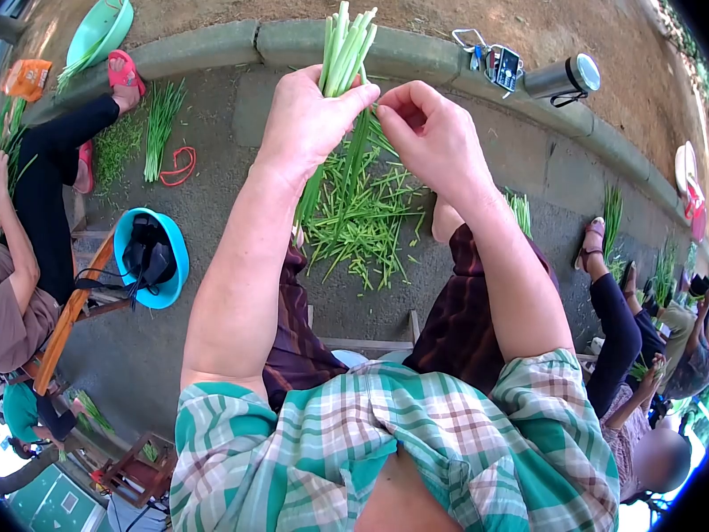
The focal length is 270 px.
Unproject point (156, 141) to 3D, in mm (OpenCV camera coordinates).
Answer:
(-627, -393, 629)

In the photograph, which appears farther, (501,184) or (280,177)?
(501,184)

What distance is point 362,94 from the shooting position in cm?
21.0

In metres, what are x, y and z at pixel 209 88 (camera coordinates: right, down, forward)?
(-0.431, -0.534, 0.607)

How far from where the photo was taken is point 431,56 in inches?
19.56

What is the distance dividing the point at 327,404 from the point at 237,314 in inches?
5.04

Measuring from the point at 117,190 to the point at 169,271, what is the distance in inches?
16.14

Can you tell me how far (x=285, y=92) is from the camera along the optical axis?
17.8 cm

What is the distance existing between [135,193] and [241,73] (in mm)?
553

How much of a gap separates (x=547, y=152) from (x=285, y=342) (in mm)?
953

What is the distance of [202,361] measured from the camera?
21.6 centimetres

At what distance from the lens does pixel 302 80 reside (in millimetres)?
179

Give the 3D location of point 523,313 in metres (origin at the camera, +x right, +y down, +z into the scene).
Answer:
(0.169, 0.049, 0.233)

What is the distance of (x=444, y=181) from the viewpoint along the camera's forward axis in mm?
208

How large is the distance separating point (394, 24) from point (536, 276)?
2.305ft

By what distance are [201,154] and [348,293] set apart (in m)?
0.617

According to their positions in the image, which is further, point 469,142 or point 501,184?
point 501,184

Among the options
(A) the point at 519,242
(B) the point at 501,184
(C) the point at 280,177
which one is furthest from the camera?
(B) the point at 501,184

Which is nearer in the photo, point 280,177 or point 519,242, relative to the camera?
point 280,177

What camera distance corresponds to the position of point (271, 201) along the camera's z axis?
0.191 metres

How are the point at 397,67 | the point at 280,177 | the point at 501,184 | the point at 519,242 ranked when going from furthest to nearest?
the point at 501,184, the point at 397,67, the point at 519,242, the point at 280,177

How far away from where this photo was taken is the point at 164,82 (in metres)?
0.577

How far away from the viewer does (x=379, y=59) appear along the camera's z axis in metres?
0.517
